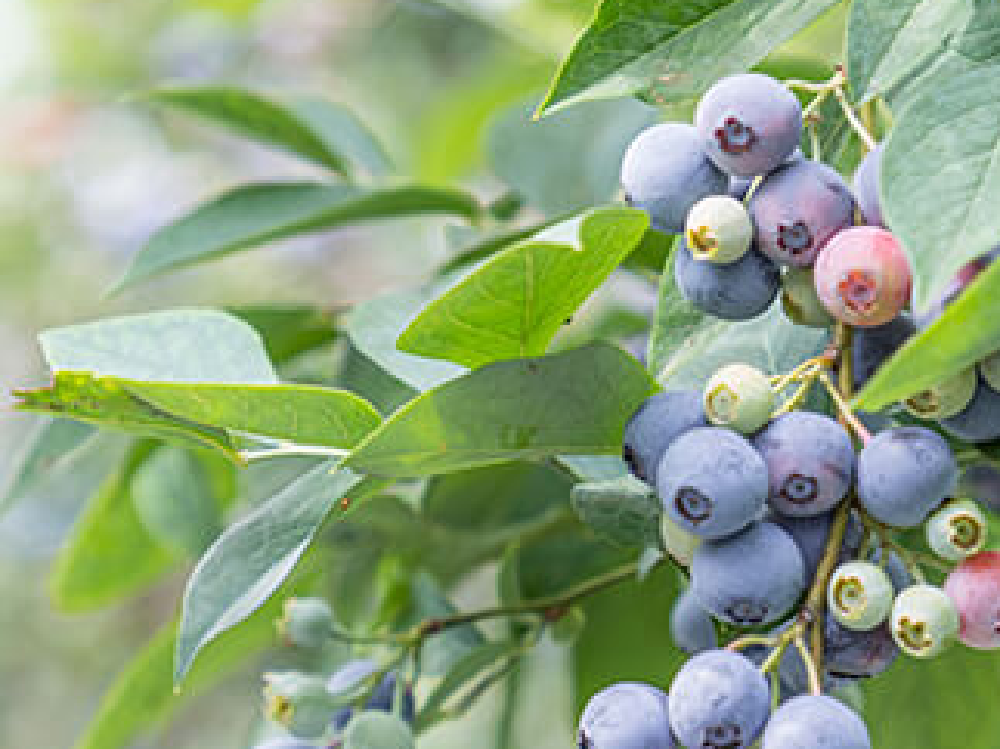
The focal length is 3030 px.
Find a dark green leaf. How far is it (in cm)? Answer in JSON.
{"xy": [283, 218], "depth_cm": 49.4}
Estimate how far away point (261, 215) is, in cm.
49.4
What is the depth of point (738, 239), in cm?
35.9
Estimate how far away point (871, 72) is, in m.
0.367
